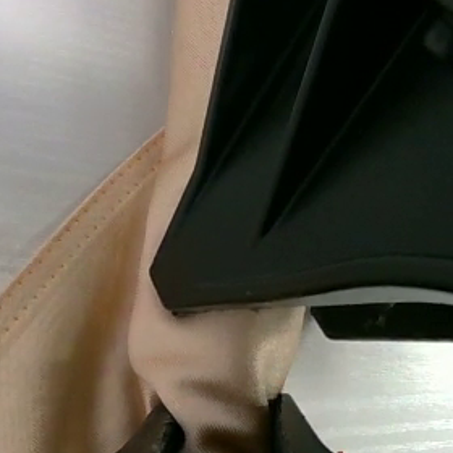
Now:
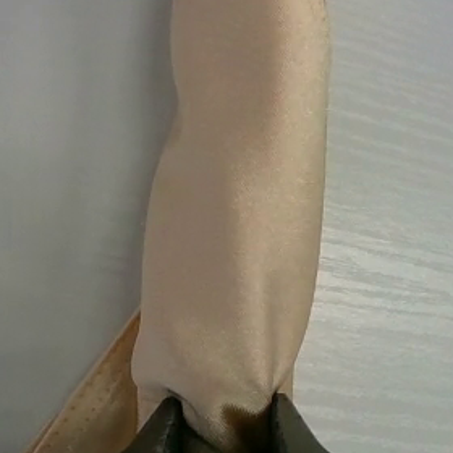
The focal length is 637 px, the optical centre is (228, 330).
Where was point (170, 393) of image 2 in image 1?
moved
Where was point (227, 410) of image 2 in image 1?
moved
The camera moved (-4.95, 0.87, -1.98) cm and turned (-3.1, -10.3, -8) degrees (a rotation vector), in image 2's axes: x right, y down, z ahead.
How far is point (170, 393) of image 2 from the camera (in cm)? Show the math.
Match in image 1: it moved, so can't triangulate
Depth by eye ≈ 13.6 cm
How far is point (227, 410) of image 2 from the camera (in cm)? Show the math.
Match in image 1: it moved, so can't triangulate
Depth by eye ≈ 13.1 cm
